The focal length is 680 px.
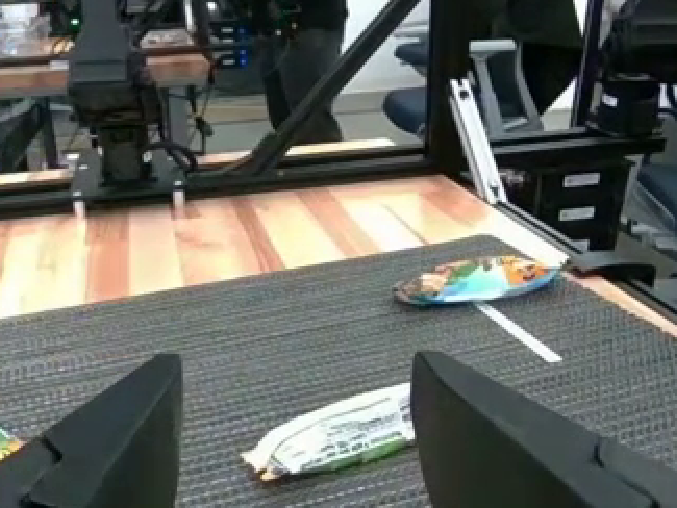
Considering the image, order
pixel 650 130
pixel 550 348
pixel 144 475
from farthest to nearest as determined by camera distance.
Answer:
pixel 650 130 > pixel 550 348 > pixel 144 475

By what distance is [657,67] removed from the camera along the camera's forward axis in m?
0.855

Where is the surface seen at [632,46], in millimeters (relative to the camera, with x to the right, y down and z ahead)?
(333, -239, 836)

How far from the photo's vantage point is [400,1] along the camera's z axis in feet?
2.413

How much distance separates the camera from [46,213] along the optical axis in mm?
699

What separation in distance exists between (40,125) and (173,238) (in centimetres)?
215.5

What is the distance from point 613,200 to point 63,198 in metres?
0.671

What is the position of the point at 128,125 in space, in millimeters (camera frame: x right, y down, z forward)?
(-222, -135, 689)

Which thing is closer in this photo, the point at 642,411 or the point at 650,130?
the point at 642,411

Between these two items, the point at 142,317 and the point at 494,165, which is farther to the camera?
the point at 494,165

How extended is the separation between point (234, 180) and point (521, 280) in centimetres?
34.8

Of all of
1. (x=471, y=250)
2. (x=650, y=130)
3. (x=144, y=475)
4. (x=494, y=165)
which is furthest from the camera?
(x=650, y=130)

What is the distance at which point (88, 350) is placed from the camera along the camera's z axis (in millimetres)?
444

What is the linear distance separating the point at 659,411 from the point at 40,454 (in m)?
0.399

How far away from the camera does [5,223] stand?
0.670 m

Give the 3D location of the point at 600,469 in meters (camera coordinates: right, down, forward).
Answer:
(0.026, 0.022, 0.071)

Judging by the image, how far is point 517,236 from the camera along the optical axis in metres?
0.642

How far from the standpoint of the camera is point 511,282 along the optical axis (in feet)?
1.732

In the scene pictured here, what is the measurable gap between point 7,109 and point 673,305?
2118mm

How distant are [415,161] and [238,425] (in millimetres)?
509

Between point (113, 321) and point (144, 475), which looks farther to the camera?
point (113, 321)

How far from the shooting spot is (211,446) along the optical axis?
35.5cm

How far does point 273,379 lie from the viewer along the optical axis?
0.418m
